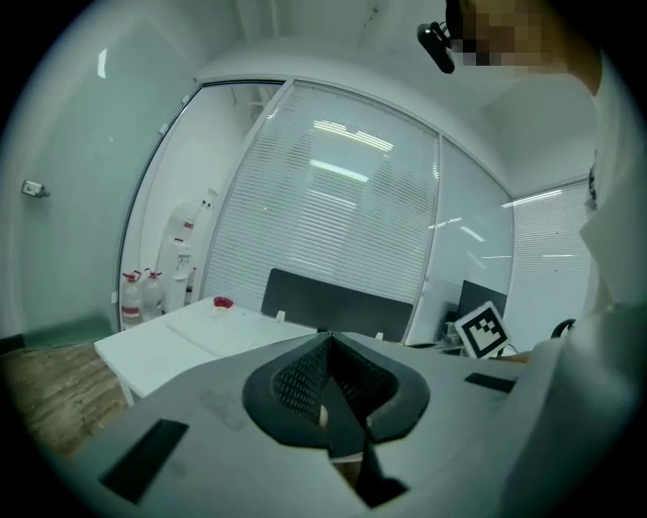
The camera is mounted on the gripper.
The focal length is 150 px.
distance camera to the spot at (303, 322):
70 cm
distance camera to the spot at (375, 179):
81 cm
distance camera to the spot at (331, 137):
78 cm
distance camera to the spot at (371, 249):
79 cm
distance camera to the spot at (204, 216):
159 cm
